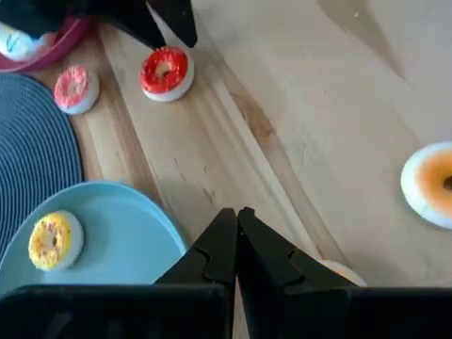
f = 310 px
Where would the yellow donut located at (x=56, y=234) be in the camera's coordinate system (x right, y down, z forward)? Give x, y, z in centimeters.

(-12.5, 5.1, 24.6)

